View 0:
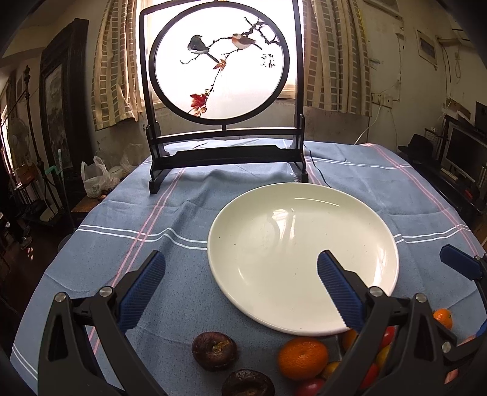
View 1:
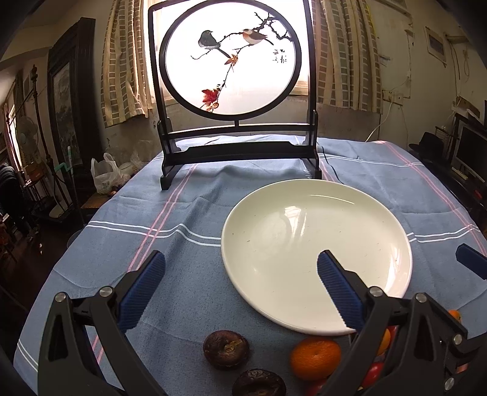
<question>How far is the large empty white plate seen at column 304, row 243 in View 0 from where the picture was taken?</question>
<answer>24.5 cm</answer>
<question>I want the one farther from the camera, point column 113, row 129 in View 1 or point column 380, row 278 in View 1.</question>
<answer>point column 113, row 129 in View 1</answer>
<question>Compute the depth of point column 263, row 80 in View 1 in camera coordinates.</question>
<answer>33.2 cm</answer>
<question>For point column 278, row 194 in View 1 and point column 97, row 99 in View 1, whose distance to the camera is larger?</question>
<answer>point column 97, row 99 in View 1</answer>
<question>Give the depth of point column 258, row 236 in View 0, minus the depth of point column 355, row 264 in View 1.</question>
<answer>6.8 cm</answer>
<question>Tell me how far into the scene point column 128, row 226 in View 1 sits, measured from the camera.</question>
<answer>28.7 cm</answer>
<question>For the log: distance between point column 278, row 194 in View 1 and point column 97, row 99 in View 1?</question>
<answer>149.5 cm</answer>
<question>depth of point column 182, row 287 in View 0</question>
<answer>19.9 cm</answer>
